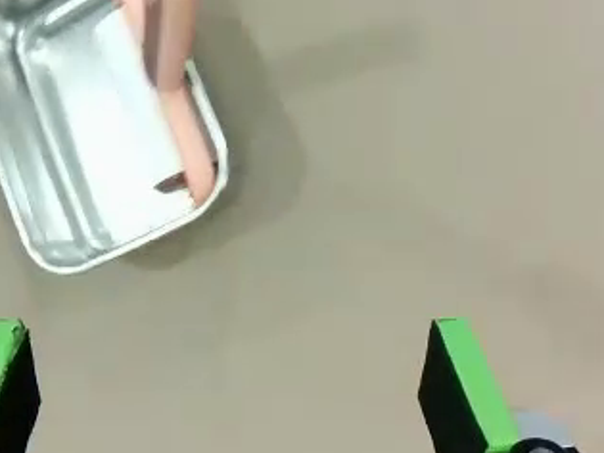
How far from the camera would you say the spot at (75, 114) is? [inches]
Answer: 16.3 in
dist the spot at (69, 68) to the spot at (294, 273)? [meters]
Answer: 0.192 m
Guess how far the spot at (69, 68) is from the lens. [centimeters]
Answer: 41.5 cm
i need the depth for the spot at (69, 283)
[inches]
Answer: 16.3 in
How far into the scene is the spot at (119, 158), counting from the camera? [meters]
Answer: 0.407 m
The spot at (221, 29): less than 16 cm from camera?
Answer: Nope
